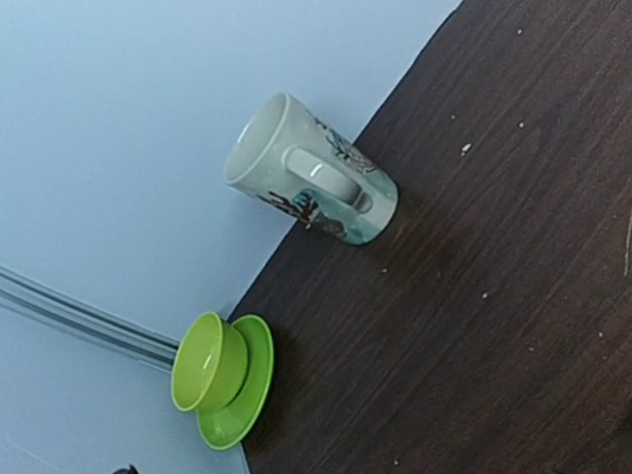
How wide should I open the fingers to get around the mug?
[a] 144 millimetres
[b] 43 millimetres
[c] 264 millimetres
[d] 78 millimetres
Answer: d
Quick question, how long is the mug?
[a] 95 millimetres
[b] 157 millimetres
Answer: b
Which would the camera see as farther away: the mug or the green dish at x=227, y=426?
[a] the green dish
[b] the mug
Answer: a
